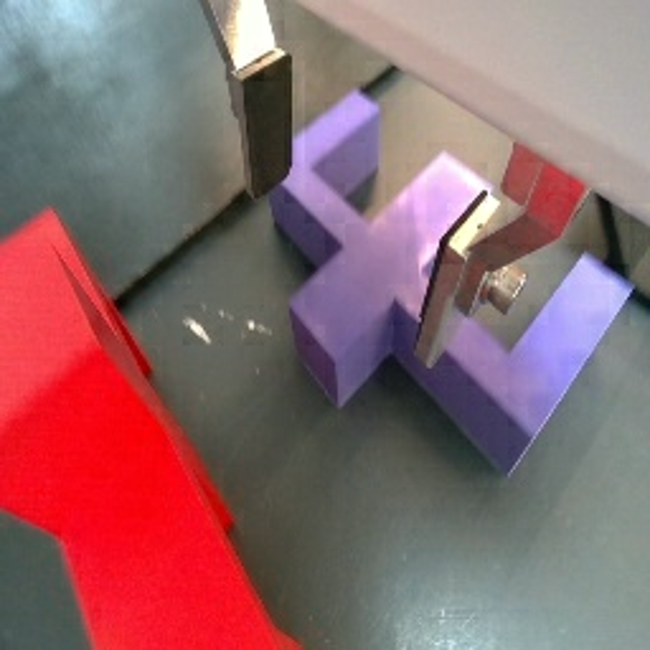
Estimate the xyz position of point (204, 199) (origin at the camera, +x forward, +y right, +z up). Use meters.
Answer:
(0.223, -0.064, 0.054)

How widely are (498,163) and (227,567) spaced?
0.226 m

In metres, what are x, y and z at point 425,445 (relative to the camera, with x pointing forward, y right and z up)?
(0.165, 0.045, -0.037)

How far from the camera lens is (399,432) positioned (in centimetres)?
16.9

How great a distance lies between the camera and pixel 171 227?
0.216m

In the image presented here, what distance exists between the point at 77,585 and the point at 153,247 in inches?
5.82

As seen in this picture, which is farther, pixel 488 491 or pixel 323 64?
pixel 323 64

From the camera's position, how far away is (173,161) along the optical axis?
8.53 inches

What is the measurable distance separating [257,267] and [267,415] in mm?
67

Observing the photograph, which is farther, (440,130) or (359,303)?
(440,130)

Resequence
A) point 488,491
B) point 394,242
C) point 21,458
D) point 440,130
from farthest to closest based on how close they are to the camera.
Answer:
point 440,130 > point 394,242 > point 488,491 > point 21,458

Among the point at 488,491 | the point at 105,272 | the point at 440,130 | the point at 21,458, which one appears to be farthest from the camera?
the point at 440,130

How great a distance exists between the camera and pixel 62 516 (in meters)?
0.091

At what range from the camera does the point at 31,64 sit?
0.188 m

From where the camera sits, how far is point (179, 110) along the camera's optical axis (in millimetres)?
217

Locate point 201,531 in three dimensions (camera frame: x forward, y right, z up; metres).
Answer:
(0.092, -0.027, -0.036)

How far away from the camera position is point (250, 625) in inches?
3.26

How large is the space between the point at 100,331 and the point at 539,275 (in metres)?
0.195

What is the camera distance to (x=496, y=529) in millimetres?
149

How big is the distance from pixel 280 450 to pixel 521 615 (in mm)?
99

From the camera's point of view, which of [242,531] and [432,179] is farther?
[432,179]

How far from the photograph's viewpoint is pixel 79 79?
7.76 inches
